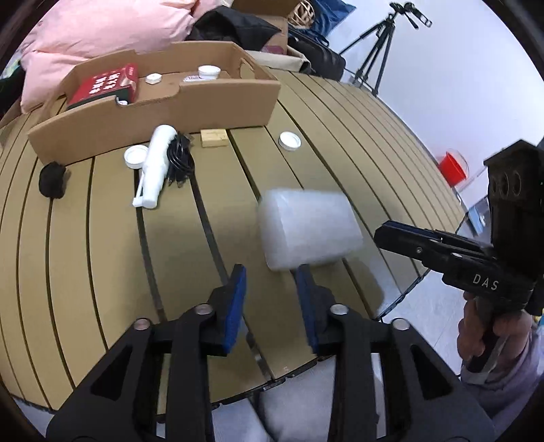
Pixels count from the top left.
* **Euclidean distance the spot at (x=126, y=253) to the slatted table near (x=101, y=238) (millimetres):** 31
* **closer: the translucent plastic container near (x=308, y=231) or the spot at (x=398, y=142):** translucent plastic container near (x=308, y=231)
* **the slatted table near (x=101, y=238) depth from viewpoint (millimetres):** 139
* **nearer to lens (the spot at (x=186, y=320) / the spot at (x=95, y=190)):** spot at (x=186, y=320)
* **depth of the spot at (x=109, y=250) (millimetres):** 137
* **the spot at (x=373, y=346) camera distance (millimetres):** 61
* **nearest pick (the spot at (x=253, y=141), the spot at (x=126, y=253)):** spot at (x=126, y=253)
